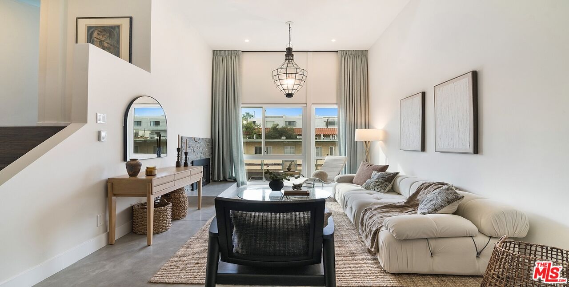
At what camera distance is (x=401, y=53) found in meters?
4.26

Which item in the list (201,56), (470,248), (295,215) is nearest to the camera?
(295,215)

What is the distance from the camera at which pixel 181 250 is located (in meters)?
2.55

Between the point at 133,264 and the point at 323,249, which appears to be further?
the point at 133,264

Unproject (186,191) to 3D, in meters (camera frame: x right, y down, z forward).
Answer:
(-1.71, 0.83, 4.72)

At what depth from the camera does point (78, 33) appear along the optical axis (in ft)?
11.6

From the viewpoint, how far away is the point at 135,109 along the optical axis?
3.12 meters

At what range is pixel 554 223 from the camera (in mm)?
1842

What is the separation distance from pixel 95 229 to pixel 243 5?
3532 millimetres

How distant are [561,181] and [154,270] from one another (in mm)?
3000

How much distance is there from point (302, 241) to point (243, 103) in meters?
5.25

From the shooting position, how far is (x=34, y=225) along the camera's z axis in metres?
1.96

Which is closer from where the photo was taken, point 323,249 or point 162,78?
point 323,249

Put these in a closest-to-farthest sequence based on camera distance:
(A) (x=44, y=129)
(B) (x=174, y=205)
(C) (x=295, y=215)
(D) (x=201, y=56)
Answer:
(C) (x=295, y=215) < (A) (x=44, y=129) < (B) (x=174, y=205) < (D) (x=201, y=56)

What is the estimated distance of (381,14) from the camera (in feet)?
14.4

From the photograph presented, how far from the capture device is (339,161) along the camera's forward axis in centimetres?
534

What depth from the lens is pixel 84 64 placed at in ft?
7.99

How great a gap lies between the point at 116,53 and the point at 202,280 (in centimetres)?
312

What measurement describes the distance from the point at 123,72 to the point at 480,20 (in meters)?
3.62

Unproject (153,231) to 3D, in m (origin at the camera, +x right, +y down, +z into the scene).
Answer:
(-1.46, 0.98, 3.01)

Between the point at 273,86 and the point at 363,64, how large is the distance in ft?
6.78

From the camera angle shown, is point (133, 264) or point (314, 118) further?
point (314, 118)

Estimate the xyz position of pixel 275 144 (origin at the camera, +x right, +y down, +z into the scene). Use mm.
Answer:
(-203, 26, 6332)
